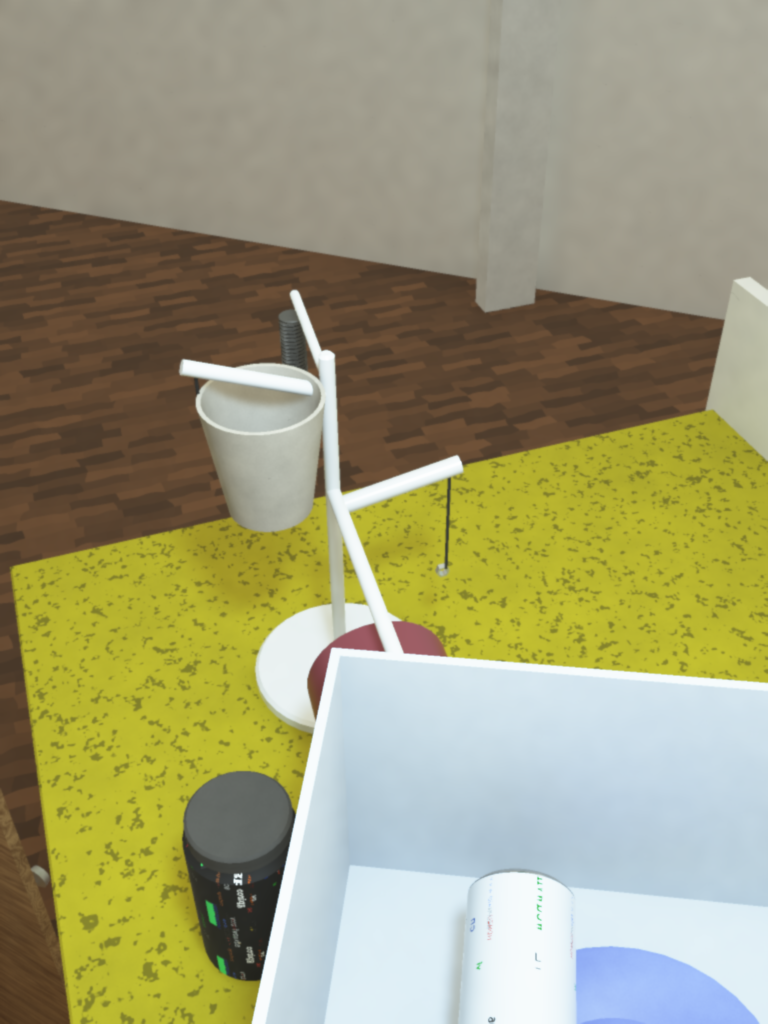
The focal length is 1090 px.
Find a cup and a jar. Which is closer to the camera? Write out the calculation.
Cup: at (264, 461), depth: about 69.8 cm
Jar: at (237, 866), depth: about 62.9 cm
Depths: 62.9 < 69.8
Answer: jar
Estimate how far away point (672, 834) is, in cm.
70.9
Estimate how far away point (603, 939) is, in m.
0.731
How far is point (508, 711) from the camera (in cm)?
65.2
